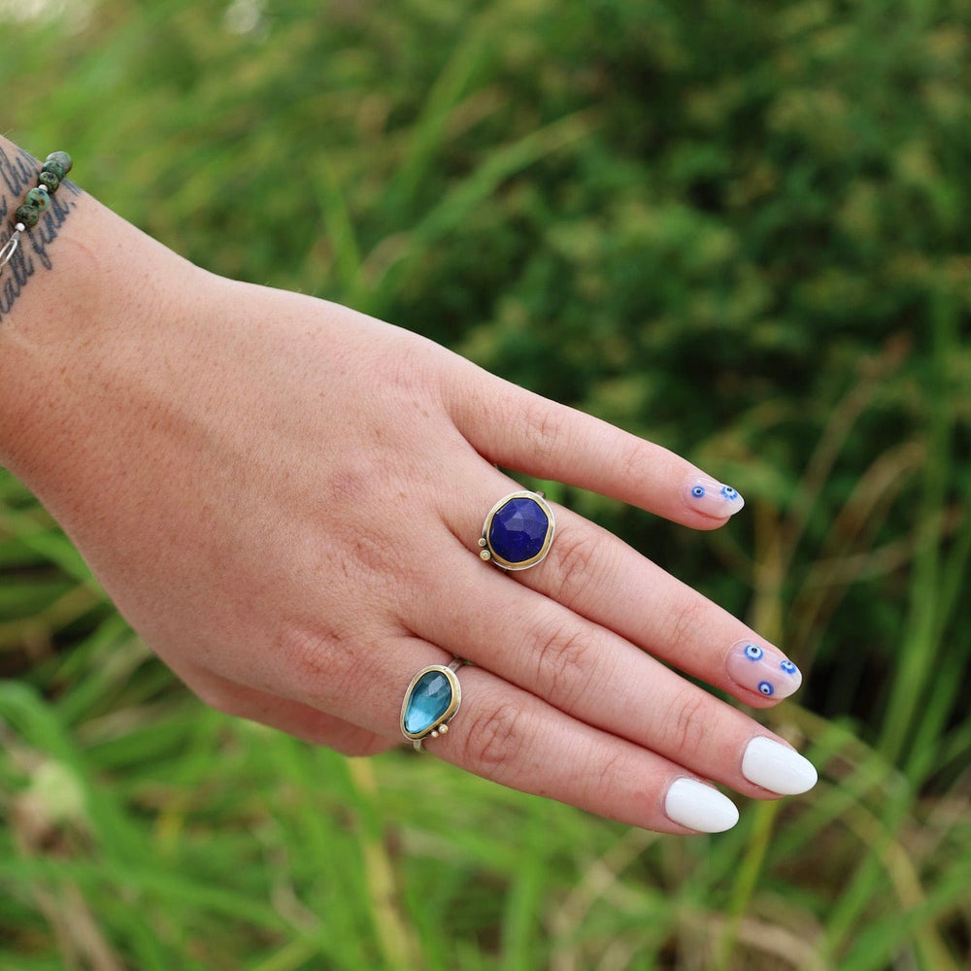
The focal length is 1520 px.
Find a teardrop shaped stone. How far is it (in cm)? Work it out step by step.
Pixel: (427, 702)
Endpoints: (411, 734), (442, 673)
Size in pixels = sqrt((442 - 411)^2 + (734 - 673)^2) = 68 px
Real size ≈ 1.3 cm
Depth = focal length * real size / size in pixels = 1520 * 1.3 / 68 = 29.1 cm
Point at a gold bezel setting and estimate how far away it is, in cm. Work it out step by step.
Pixel: (487, 526)
Endpoints: (494, 563), (543, 497)
Size in pixels = sqrt((543 - 494)^2 + (563 - 497)^2) = 82 px
Real size ≈ 1.6 cm
Depth = focal length * real size / size in pixels = 1520 * 1.6 / 82 = 29.7 cm
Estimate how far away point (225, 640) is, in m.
0.301
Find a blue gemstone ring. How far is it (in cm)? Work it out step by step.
Pixel: (431, 702)
Endpoints: (411, 742), (456, 657)
Size in pixels = sqrt((456 - 411)^2 + (742 - 657)^2) = 96 px
Real size ≈ 1.8 cm
Depth = focal length * real size / size in pixels = 1520 * 1.8 / 96 = 28.5 cm
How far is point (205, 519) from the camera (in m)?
0.293
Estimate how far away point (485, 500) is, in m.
0.290
